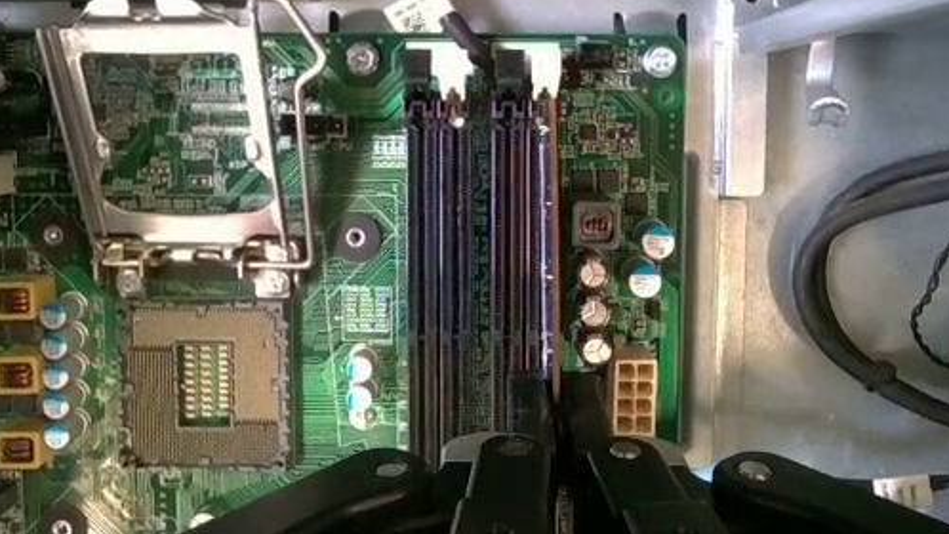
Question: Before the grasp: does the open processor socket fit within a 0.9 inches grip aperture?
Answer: no

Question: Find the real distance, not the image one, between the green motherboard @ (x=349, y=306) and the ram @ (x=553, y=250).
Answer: ~2 inches

